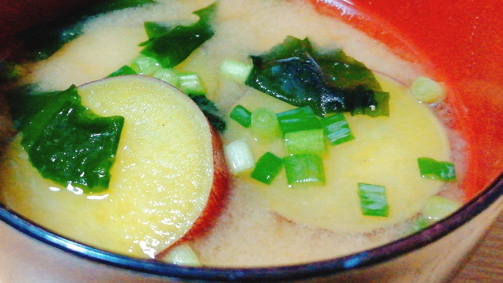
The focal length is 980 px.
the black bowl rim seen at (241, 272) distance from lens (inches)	5.5
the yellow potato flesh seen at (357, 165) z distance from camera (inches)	7.8
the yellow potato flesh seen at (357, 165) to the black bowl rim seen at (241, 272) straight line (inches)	2.6
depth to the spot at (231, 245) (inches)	7.3
